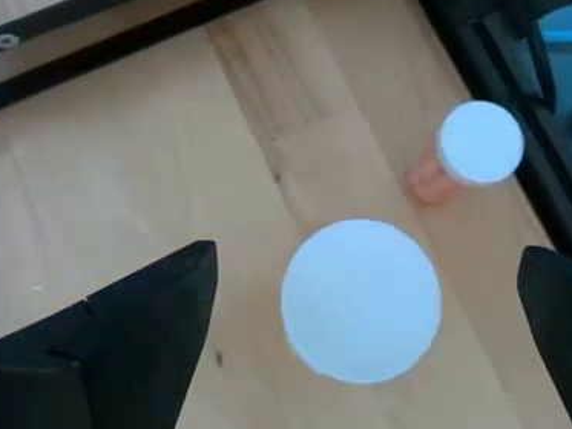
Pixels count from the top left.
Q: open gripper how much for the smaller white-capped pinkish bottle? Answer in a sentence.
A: Measured across, the smaller white-capped pinkish bottle comes to 2.3 centimeters.
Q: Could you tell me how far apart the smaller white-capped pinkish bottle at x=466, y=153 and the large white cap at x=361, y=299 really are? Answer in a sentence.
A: The smaller white-capped pinkish bottle and the large white cap sit about 5.5 centimeters from each other.
